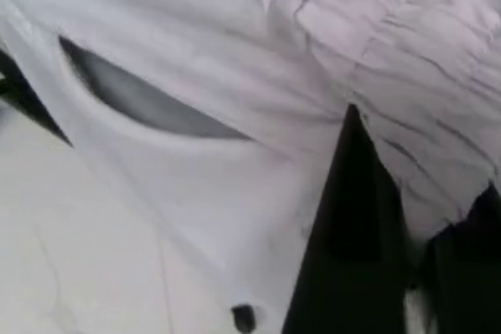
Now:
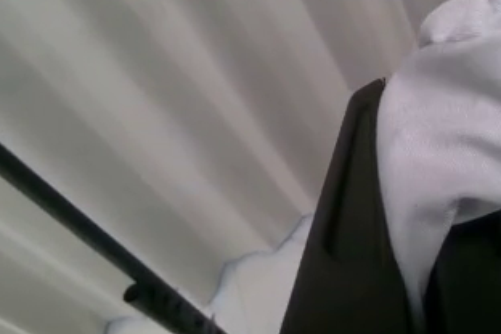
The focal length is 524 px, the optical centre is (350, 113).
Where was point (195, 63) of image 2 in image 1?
out of view
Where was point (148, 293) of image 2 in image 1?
[18, 87]
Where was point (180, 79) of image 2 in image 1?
out of view
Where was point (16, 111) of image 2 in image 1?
out of view
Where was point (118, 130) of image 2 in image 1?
out of view
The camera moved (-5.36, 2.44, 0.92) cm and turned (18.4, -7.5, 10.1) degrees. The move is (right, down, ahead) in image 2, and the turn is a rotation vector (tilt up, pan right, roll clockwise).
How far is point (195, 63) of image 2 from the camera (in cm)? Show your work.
Match in image 1: out of view, so can't triangulate
Estimated depth ≈ 111.6 cm
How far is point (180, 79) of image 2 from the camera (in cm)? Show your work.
Match in image 1: out of view, so can't triangulate
Estimated depth ≈ 113.5 cm
